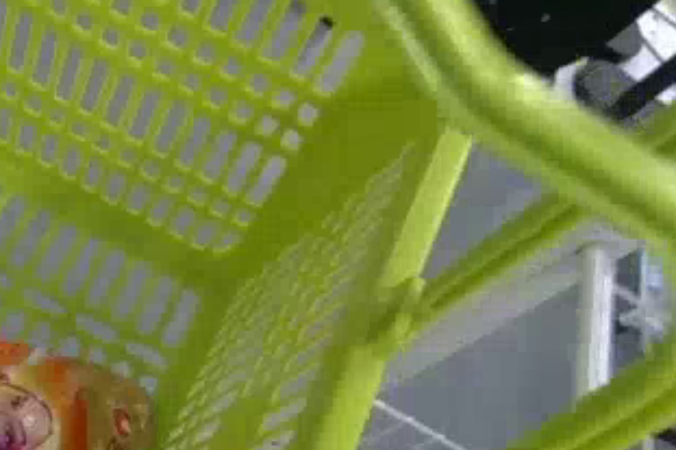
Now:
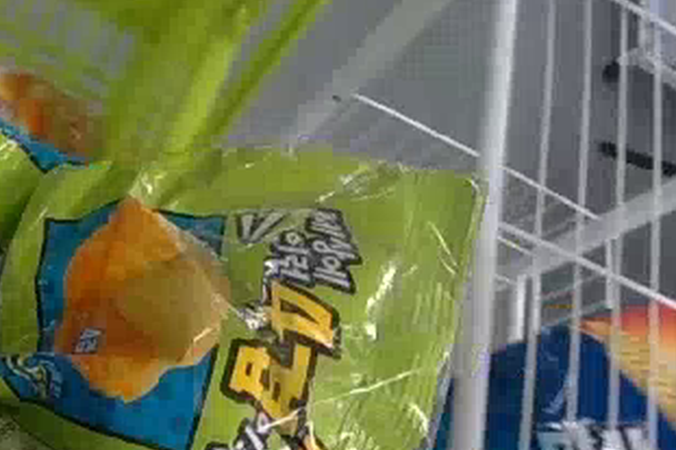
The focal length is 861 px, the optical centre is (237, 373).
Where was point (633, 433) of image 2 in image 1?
out of view
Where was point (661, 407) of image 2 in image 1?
out of view
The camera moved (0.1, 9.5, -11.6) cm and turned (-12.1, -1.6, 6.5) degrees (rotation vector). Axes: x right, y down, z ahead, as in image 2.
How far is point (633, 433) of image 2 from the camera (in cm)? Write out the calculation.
Same point in image 1: out of view, so can't triangulate
Estimated depth ~ 41.4 cm
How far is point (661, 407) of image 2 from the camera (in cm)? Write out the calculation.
Same point in image 1: out of view, so can't triangulate
Estimated depth ~ 41.3 cm
